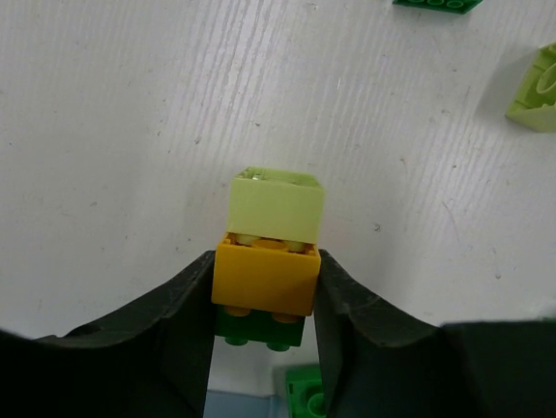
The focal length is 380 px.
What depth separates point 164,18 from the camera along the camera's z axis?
0.16 meters

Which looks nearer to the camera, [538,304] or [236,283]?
[236,283]

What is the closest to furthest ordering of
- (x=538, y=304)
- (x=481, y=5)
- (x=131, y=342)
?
(x=131, y=342) → (x=481, y=5) → (x=538, y=304)

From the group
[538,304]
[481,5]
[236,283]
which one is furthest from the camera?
[538,304]

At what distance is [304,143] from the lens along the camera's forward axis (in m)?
0.17

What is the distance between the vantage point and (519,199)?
0.569ft

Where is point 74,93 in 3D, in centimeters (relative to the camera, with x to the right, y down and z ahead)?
(-9.0, -5.1, 16.7)

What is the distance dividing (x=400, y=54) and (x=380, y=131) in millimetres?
33

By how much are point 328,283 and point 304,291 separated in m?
0.01

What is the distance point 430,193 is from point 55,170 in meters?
0.17

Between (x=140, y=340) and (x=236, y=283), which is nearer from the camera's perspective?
(x=140, y=340)

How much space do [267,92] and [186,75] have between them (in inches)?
1.42

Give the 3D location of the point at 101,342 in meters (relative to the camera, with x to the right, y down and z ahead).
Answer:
(-0.029, 0.022, 0.061)

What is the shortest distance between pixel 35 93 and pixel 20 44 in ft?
0.07

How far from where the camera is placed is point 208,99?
0.17m

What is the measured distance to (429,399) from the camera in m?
0.04

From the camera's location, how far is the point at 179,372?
83 millimetres

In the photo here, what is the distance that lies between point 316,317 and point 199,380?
0.125 feet

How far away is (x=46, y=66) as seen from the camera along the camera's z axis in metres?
0.17

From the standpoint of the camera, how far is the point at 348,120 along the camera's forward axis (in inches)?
6.63

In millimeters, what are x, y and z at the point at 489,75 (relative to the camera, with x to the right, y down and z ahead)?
(93, -58, 165)

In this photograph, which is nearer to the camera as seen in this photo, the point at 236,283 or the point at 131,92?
the point at 236,283

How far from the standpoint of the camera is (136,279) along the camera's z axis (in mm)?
180
